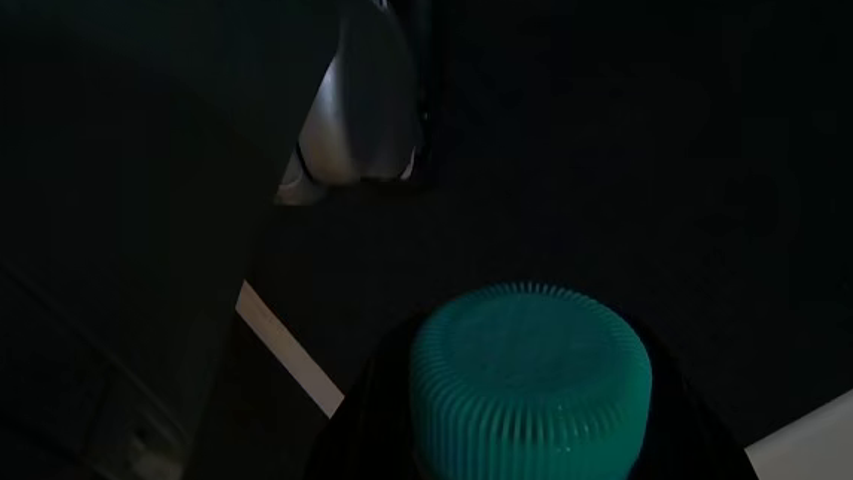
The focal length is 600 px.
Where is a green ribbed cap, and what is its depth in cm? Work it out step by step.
Pixel: (530, 379)
Edges: (411, 403), (648, 403)
Span in the image = 648 - 411 = 237 px
Physical span ≈ 2.6 cm
Depth = focal length · physical span / span in the image = 600 · 2.6 / 237 = 6.6 cm
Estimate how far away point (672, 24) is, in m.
0.545
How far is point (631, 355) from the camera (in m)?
0.069
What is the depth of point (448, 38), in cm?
55.2
